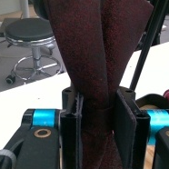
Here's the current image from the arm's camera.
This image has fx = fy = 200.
> Compute the depth of point (54, 77) in camera coordinates. In m, please. No need to be exact. Answer in JSON.
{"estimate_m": 0.39}
> Depth reading at point (141, 59) in m? No need to be exact. Answer in JSON.
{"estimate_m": 0.23}
> What's the straight distance from point (141, 59) over to point (4, 20) in m? No need to be exact. Answer in JSON.
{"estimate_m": 2.30}
